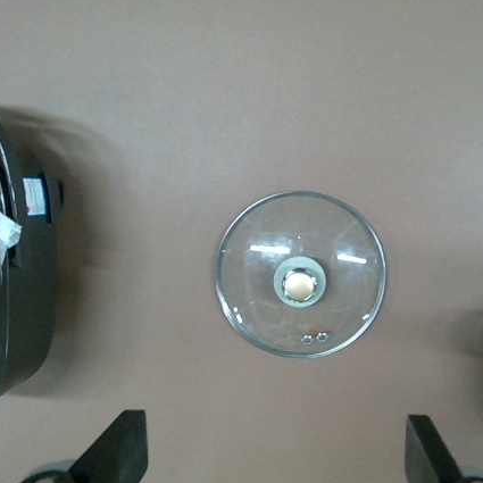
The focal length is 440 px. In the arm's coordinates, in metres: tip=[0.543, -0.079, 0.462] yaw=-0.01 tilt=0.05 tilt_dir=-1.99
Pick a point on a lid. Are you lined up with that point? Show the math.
Lid: at (302, 269)
Where the gripper would land: (303, 276)
Offset right in the image ≈ -0.001 m
Offset up in the image ≈ 0.008 m
Image right, in the arm's axes = (cos(yaw), sin(yaw)) = (cos(-0.01), sin(-0.01)) = (1.000, -0.010)
Image up, in the arm's axes = (-sin(yaw), cos(yaw)) = (0.010, 1.000)
Move = offset right * image right + offset up * image up = -0.001 * (1.000, -0.010) + 0.008 * (0.010, 1.000) = (-0.001, 0.008) m
Target = tip + move = (0.543, -0.079) + (-0.001, 0.008) = (0.542, -0.071) m
Distance to move = sqrt((-0.001)^2 + 0.008^2) = 0.008 m
Lined up (within 0.02 m)? 0.008 < 0.02, so yes
